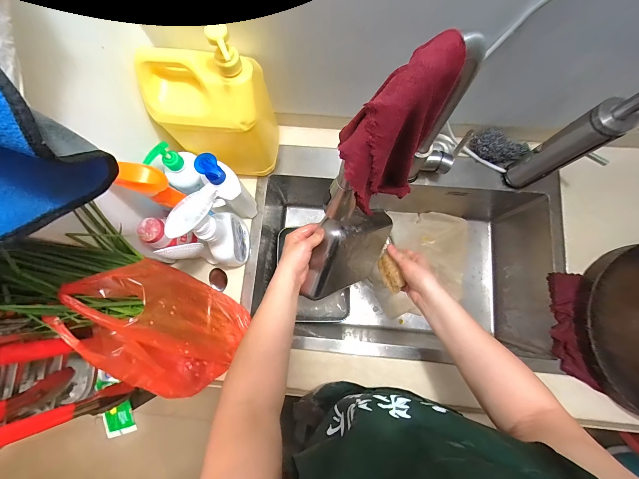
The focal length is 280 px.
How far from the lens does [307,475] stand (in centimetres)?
23.8

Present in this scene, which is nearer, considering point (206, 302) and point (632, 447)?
point (206, 302)

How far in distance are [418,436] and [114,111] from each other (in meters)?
0.556

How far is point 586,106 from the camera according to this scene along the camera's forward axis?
18.51 inches

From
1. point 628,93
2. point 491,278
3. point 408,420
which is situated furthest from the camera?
point 491,278

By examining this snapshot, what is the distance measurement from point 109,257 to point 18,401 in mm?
192

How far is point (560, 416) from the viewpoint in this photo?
1.055ft

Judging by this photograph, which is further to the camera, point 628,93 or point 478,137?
point 478,137

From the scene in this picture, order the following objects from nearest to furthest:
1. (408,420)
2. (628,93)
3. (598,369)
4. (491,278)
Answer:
1. (408,420)
2. (628,93)
3. (598,369)
4. (491,278)

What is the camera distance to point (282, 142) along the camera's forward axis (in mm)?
634

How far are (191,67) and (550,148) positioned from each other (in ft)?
1.958

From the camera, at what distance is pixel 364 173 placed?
312 mm

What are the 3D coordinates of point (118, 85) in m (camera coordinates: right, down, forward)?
(-0.285, -0.219, 0.392)

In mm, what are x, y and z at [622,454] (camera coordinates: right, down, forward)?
(1055, 749, 963)

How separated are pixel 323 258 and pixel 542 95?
0.573 m

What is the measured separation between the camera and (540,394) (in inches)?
13.53

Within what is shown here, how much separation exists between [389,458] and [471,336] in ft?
0.741

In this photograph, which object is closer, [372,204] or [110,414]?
[110,414]

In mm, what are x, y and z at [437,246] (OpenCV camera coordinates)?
(337, 20, 794)

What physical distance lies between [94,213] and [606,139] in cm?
73.4

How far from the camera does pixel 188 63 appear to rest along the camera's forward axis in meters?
0.382

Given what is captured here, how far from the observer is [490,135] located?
57.9 cm

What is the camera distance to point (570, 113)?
50.9 cm
